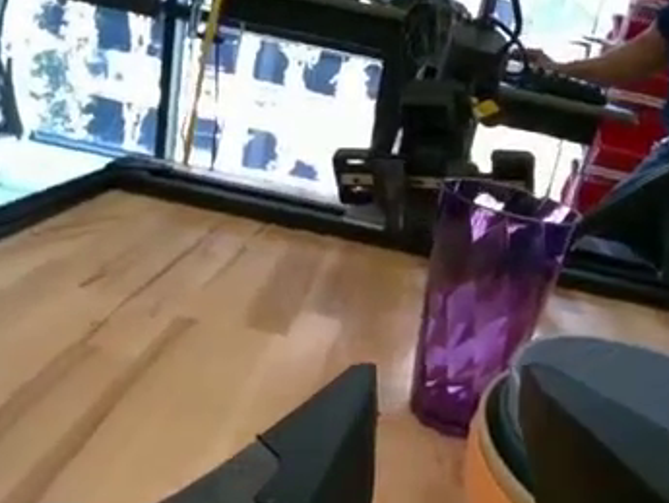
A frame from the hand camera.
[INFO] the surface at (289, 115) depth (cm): 296.0
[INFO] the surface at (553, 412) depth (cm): 8.4
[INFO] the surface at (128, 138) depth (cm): 334.6
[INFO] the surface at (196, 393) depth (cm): 41.4
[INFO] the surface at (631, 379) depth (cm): 33.3
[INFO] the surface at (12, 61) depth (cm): 198.1
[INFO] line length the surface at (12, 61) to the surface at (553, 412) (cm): 221.3
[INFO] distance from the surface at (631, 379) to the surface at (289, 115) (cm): 274.1
